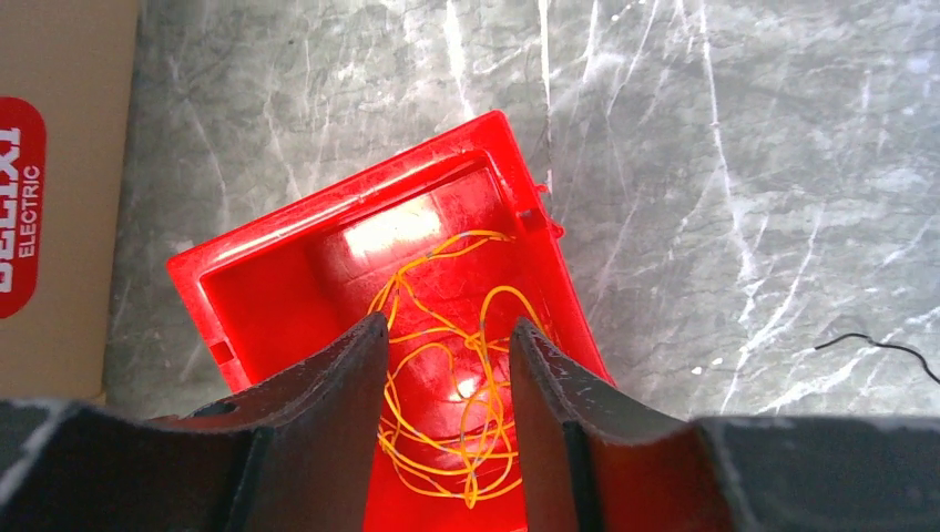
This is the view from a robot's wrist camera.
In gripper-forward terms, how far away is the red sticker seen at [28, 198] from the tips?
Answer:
About 46 millimeters along the axis.
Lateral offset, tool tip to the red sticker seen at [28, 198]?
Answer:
From here, 155 millimeters to the left.
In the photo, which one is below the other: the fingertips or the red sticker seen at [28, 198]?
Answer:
The fingertips appear below the red sticker seen at [28, 198] in the photo.
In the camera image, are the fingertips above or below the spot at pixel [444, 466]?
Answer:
The fingertips appear above the spot at pixel [444, 466] in the camera image.
